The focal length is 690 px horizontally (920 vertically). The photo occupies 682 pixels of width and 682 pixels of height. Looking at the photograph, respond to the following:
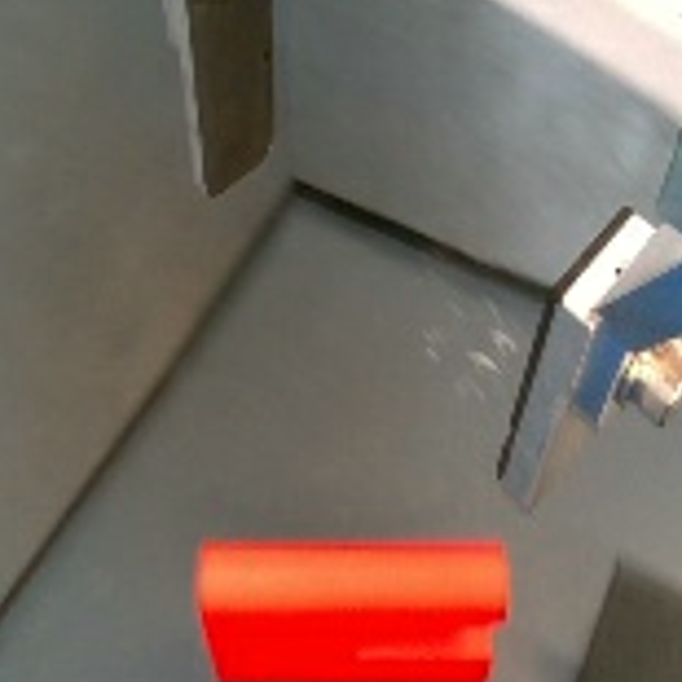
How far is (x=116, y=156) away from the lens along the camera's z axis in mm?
323

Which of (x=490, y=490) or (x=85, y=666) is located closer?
(x=85, y=666)

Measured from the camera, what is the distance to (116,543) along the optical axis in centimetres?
28.3

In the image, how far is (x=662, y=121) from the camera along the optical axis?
0.34 meters

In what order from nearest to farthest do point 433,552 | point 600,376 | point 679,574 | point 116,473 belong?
point 600,376
point 433,552
point 679,574
point 116,473

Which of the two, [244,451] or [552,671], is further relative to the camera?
[244,451]

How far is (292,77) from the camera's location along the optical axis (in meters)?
0.40

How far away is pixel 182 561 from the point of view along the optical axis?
27.9 centimetres

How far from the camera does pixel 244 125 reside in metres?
0.17

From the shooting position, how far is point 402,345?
1.128 ft

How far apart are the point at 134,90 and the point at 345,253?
0.403 feet

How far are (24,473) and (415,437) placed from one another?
16.8 centimetres

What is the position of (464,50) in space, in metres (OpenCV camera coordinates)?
(0.063, -0.111, 0.368)

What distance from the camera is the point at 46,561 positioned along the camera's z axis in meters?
0.28

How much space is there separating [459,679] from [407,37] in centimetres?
25.0

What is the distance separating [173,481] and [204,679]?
72 millimetres

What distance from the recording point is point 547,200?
0.35 m

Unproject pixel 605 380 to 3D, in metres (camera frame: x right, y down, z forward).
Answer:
(0.043, 0.005, 0.115)

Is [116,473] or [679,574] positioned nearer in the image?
[679,574]

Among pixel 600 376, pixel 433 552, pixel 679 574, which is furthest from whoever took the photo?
pixel 679 574

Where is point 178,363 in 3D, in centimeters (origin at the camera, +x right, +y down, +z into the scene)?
(-8.0, 0.8, 33.6)

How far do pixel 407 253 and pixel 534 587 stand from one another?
15.8cm

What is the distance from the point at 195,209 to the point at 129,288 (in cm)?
5.1
